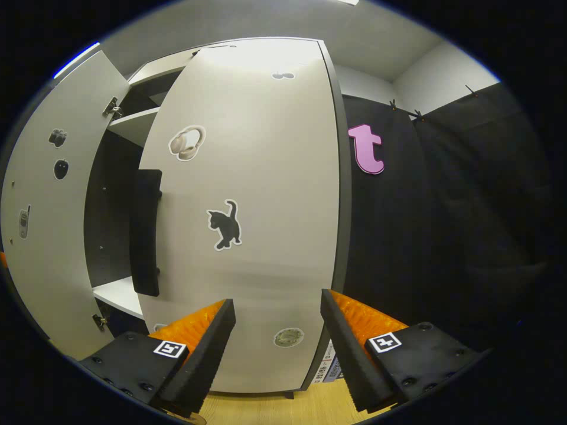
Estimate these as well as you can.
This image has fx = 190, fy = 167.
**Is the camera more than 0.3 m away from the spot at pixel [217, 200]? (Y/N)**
N

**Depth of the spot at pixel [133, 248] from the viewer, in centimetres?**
Its depth is about 13.5 cm.

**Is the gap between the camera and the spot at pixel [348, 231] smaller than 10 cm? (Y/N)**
N

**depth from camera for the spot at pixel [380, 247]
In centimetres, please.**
It's 71.0 cm away.

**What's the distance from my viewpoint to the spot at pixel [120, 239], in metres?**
Maybe 0.363 m.

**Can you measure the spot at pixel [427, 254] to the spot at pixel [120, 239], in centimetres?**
About 121.7 cm.

